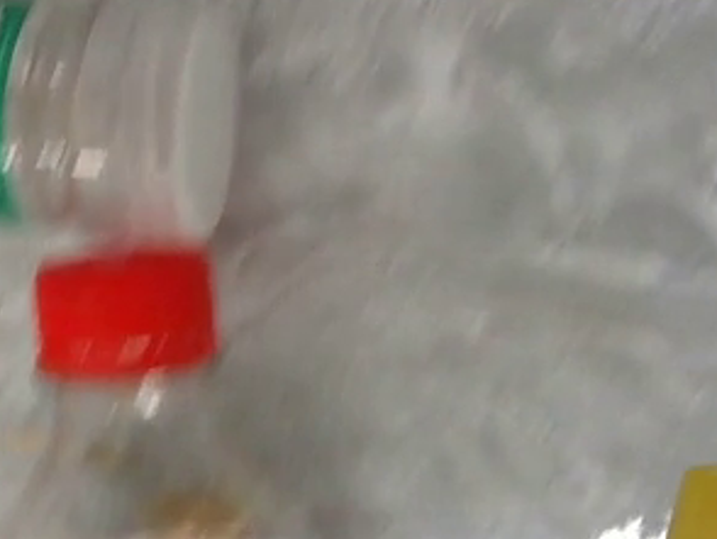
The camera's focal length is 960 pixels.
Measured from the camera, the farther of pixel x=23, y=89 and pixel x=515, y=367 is pixel x=515, y=367.
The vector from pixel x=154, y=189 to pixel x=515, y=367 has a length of eight centimetres.
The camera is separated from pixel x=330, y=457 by nineteen centimetres.
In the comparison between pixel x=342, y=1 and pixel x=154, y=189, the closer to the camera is pixel x=154, y=189.
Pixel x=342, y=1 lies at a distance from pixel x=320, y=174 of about three centimetres.
